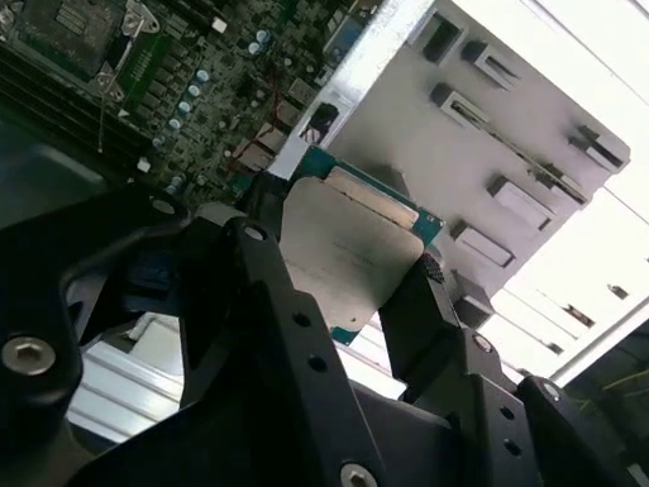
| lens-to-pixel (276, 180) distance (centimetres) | 14.6 |
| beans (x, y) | not in the image |
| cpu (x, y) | (343, 234) |
